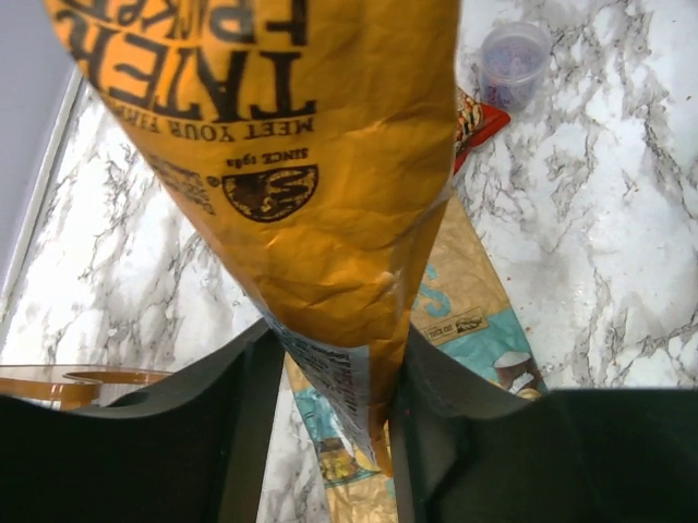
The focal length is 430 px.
What's the difference between how far the surface at (556, 262) is and how far the orange chip bag located at (295, 163) is from the camera?
=> around 0.324 m
In this picture, how far from the camera is the surface at (262, 371)?
=> around 0.105 m
What's the camera depth reading for the surface at (321, 429)?
=> around 0.366 m
The surface at (542, 384) vs the surface at (589, 484), which is nearer the lens?
=> the surface at (589, 484)
I want to know how far the orange chip bag located at (295, 163) is from the surface at (542, 384).
=> around 0.349 m
